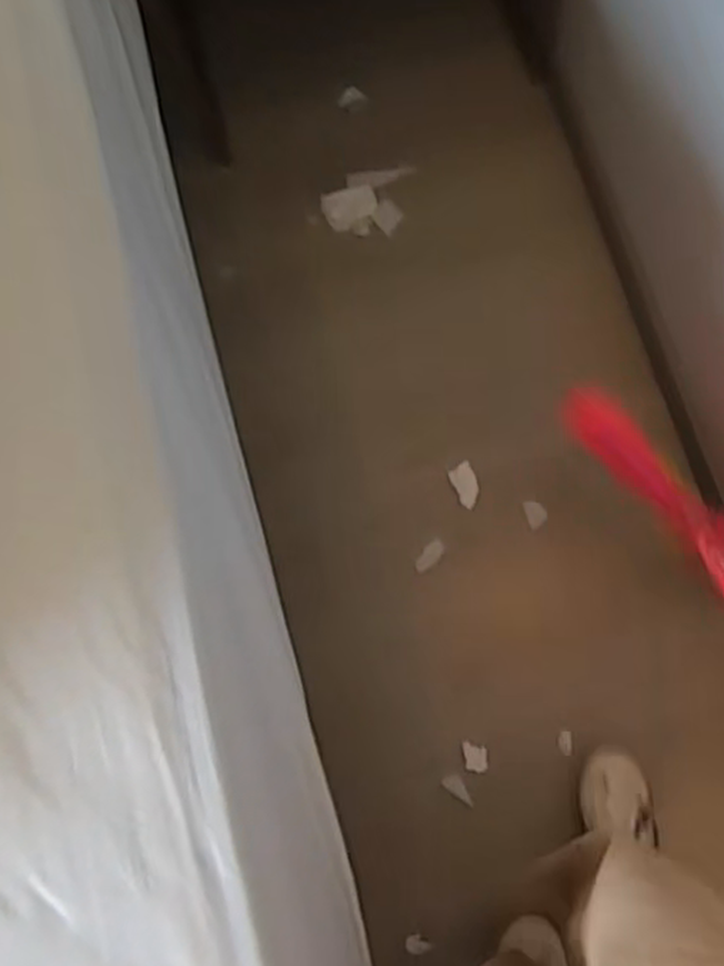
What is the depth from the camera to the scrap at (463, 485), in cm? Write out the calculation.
Opposite edges: (456, 465), (475, 504)
Physical size parallel to the image plane ≈ 6.3 cm
Apparent size = √((475 - 456)² + (504 - 465)²) = 43 px
Focal length ≈ 850 px
Distance from the camera = focal length × physical size / apparent size = 850 × 6.3 / 43 = 124.5 cm
